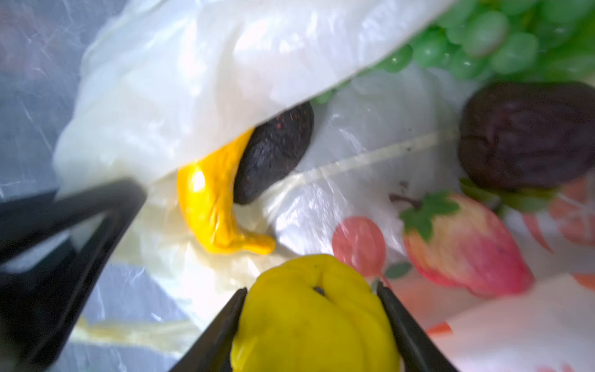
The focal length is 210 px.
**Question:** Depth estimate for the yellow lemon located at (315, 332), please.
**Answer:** about 6.4 cm

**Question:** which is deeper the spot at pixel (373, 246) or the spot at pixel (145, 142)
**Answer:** the spot at pixel (373, 246)

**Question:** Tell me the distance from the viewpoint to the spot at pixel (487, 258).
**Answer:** about 10.1 cm

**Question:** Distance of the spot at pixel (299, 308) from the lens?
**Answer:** about 6.9 cm

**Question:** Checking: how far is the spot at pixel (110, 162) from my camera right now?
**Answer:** about 8.6 cm

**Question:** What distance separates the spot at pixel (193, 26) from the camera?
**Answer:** about 6.3 cm

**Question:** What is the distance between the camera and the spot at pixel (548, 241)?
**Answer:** about 13.6 cm

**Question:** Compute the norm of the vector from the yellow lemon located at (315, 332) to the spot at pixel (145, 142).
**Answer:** about 8.8 cm

